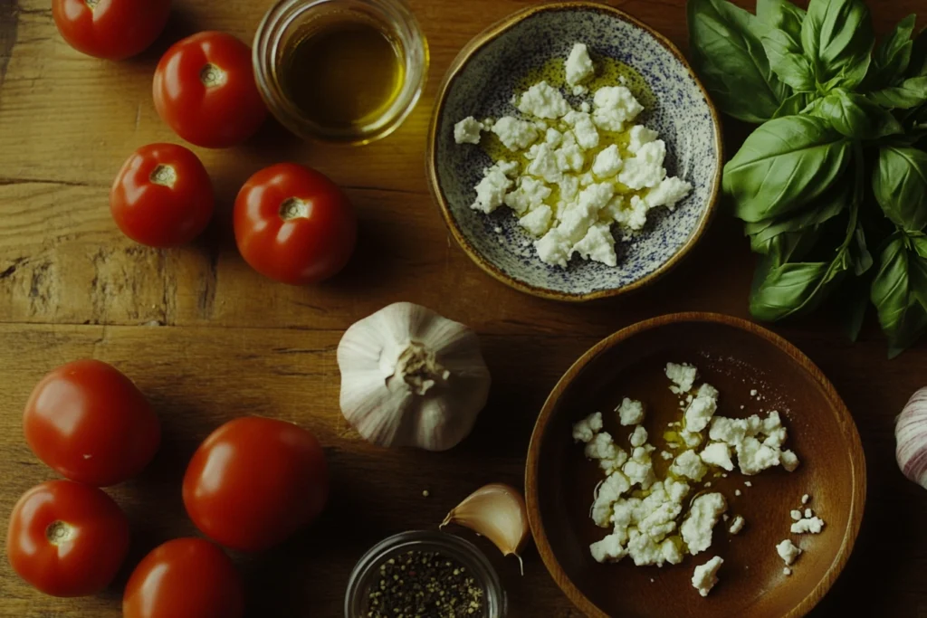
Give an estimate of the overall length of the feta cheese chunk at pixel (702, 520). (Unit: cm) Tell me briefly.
I'd guess 2.4 centimeters.
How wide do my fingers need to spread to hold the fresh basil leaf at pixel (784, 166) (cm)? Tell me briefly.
3.1 centimeters or so.
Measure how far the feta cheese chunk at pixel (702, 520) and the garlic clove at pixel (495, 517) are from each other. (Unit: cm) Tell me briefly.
Roughly 7.6 centimeters.
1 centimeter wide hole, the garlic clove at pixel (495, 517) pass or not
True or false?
False
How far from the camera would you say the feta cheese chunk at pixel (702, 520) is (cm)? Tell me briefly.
Somewhere near 53.5 centimeters.
